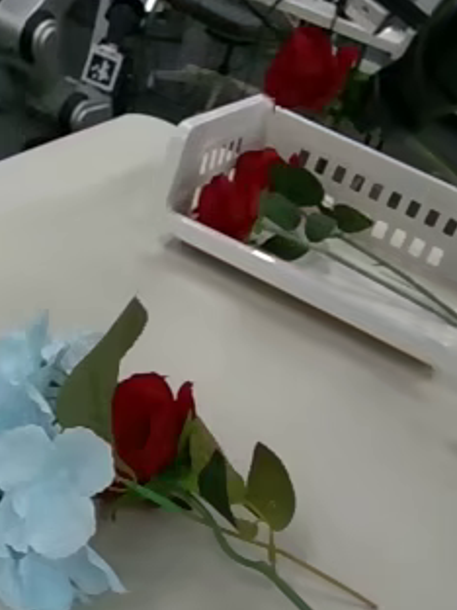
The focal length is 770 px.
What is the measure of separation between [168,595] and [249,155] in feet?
1.81

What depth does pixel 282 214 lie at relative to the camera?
0.84 metres

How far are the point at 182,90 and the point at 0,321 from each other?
3.54m

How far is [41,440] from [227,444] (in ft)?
0.73

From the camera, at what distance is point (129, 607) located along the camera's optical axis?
411mm

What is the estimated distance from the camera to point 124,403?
46.8 centimetres

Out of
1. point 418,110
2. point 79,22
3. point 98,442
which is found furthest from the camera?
point 79,22

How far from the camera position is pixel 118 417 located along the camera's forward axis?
0.47 meters

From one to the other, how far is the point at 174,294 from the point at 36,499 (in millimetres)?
388

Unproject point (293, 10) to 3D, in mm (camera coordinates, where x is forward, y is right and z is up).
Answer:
(2820, 230, 1039)

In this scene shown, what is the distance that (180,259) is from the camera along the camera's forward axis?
791 millimetres

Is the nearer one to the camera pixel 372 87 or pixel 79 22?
pixel 372 87

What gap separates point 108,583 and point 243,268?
434 mm

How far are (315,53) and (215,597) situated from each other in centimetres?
50.3

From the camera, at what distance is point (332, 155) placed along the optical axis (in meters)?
0.96

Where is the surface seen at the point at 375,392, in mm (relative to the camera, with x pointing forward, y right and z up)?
(695, 133, -80)

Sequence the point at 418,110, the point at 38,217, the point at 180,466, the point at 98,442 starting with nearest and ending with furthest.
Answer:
the point at 98,442 < the point at 180,466 < the point at 418,110 < the point at 38,217

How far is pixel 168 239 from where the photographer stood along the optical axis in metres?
0.82

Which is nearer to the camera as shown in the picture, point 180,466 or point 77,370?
point 77,370

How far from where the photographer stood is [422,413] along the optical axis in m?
0.69

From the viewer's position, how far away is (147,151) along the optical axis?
3.357 feet

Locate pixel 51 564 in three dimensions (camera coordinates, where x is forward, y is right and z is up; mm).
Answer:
(378, -90, -132)
